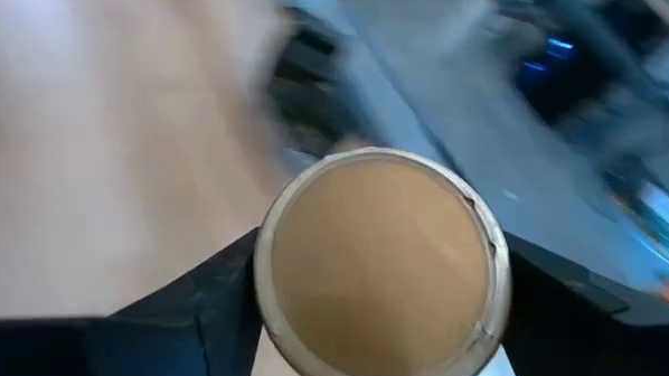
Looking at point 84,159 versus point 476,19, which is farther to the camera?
point 476,19

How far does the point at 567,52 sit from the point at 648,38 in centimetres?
36.9

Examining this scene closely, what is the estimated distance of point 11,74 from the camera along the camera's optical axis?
28.0 cm

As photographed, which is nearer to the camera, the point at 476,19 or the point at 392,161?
the point at 392,161

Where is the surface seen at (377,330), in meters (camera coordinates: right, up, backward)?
(0.009, -0.030, -0.076)

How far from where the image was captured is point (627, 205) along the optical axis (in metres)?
2.196

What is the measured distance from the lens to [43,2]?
319 mm

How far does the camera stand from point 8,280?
0.223 m

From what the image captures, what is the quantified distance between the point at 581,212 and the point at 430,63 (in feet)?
3.972

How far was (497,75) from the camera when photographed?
7.708 ft

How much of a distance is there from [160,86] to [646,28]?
249.9cm

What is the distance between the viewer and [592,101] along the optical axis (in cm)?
216.3

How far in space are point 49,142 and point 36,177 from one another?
30 millimetres

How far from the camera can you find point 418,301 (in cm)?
7.8

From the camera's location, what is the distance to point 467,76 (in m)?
2.173

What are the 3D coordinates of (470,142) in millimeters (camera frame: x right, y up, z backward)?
(715, 239, -1888)

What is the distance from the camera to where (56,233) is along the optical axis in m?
0.244

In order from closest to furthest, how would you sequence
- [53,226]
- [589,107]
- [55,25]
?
[53,226]
[55,25]
[589,107]

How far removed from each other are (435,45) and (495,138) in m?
0.679

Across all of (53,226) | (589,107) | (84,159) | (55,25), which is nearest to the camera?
(53,226)

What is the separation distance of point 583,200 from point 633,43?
904mm

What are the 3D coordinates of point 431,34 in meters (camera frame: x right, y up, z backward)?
(0.599, 0.953, -2.213)
